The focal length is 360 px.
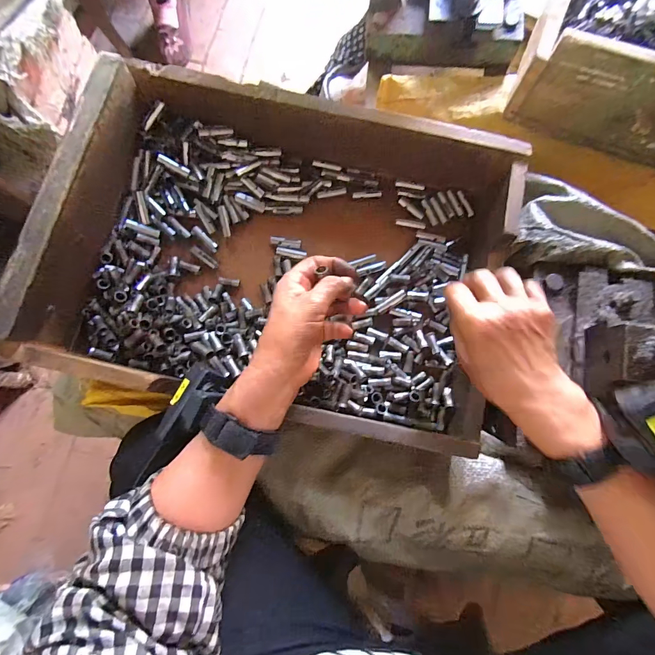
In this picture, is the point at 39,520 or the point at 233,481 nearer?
the point at 233,481

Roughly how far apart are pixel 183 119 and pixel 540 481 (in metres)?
0.575

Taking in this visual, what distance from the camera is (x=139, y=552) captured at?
254 millimetres

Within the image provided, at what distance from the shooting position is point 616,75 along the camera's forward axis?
16.11 inches

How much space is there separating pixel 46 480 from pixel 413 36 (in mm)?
1133

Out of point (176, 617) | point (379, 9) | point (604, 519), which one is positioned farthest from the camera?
point (379, 9)

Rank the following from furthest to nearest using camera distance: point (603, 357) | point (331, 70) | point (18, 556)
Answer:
point (18, 556), point (331, 70), point (603, 357)

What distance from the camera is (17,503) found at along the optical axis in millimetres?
788

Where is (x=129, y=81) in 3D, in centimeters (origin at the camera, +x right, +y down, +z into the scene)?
(-21.2, -26.3, 37.3)

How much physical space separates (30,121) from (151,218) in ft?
1.436

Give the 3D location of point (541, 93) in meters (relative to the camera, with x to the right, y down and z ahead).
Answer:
(0.272, -0.298, 0.455)

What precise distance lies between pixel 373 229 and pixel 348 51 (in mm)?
499

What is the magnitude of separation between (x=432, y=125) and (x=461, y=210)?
111 millimetres

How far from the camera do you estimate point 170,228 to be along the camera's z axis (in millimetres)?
427

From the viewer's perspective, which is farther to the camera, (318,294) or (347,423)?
(347,423)

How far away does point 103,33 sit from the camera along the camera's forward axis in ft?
2.963

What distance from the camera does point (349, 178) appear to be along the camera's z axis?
0.454 metres

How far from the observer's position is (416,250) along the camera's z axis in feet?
1.423

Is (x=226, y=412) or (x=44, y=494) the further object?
(x=44, y=494)

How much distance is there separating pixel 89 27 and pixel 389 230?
3.361 feet

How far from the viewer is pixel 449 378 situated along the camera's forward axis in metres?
0.407

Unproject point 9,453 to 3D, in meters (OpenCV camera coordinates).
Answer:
(-0.728, 0.288, 0.806)

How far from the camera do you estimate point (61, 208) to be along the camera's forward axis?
324mm
